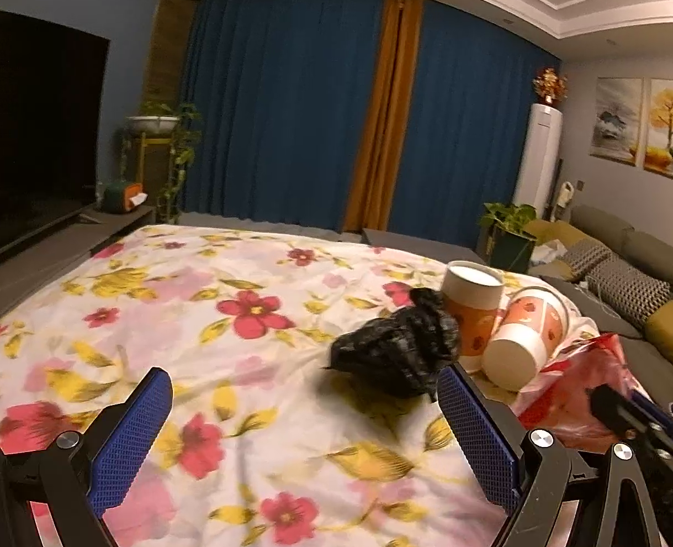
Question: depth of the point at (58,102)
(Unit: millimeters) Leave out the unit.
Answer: 805

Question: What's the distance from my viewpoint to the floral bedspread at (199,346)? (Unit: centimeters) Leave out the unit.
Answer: 22.1

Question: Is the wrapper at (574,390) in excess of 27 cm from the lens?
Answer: No.

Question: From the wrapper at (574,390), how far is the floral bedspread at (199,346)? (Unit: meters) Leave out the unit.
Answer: 0.240

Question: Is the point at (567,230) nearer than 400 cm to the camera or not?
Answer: Yes.

